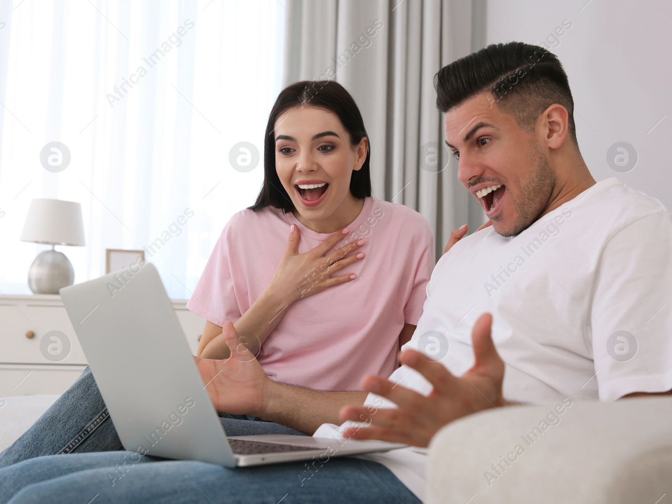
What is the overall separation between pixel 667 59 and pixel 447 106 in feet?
1.61

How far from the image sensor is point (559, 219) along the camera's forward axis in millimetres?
932

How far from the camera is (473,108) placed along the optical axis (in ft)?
3.49

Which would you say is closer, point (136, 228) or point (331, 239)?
point (331, 239)

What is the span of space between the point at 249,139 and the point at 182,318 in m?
0.98

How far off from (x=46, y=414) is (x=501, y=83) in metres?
1.03

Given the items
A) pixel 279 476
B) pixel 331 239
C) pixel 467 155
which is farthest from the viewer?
pixel 331 239

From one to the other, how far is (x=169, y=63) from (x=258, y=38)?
1.43 feet

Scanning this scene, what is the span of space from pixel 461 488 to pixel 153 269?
1.30 feet

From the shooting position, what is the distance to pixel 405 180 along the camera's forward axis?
267 centimetres

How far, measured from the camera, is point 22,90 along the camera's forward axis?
2.69 meters

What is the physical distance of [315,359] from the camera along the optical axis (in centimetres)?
136

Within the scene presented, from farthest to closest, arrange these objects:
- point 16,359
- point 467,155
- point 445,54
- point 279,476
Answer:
point 445,54, point 16,359, point 467,155, point 279,476

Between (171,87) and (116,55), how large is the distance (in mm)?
291

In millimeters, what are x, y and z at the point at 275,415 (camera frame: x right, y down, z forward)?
(-123, 333, 1187)

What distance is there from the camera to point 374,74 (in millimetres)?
2663

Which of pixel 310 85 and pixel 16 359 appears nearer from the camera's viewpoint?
pixel 310 85

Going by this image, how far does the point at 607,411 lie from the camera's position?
53 centimetres

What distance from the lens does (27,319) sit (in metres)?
2.19

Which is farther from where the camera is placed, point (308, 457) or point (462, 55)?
point (462, 55)

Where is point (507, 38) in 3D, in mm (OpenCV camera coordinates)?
(638, -793, 2161)

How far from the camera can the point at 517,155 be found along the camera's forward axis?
1.02 metres

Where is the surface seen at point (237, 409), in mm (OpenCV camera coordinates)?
(-194, 311, 1152)
